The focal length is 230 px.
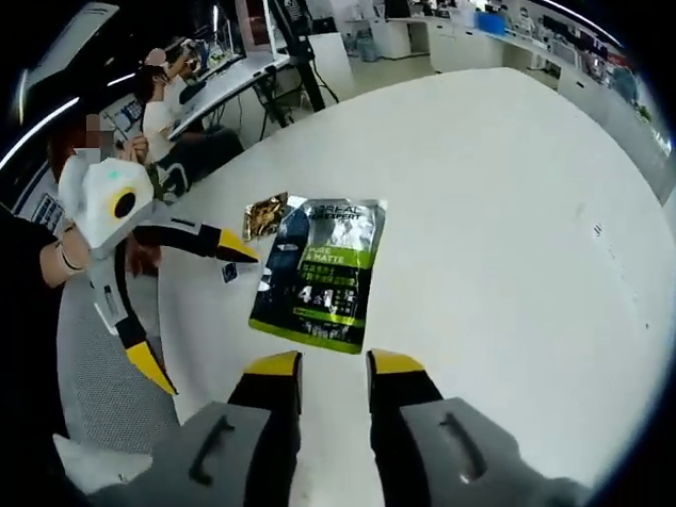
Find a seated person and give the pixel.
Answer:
[157, 87]

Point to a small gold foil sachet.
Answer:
(266, 215)

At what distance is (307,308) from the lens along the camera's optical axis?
20.0 cm

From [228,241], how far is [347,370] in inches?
6.46

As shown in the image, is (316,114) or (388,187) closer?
(388,187)

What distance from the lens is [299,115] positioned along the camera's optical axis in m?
1.633

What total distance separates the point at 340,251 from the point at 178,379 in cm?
25.6

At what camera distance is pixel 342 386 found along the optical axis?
161 mm

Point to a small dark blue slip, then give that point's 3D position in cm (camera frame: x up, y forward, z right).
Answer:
[228,272], at (-2.2, 24.4, -13.0)

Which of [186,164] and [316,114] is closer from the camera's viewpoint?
[316,114]

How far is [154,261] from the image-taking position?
0.566ft

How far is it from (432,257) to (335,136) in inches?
9.52

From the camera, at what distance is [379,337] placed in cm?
17.4

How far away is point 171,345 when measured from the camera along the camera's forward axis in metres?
0.217

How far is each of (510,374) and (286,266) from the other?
23.8cm

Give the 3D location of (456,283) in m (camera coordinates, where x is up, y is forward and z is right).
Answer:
(-0.027, 0.176, 0.104)

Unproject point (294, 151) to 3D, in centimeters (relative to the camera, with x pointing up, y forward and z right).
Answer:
(16.1, 32.4, -6.8)

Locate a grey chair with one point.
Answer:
(94, 359)

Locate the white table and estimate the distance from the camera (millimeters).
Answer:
[509,211], 191 millimeters

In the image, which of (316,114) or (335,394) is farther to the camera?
(316,114)

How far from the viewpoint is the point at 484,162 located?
9.03 inches

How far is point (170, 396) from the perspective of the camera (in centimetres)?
18.3
